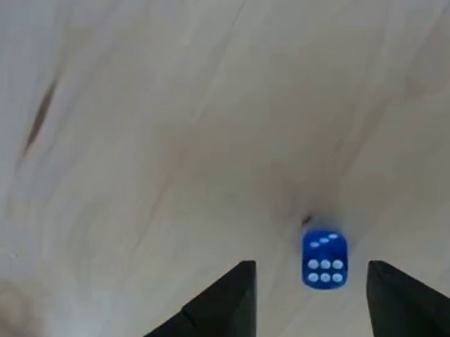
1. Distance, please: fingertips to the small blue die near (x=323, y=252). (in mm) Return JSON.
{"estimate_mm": 15}
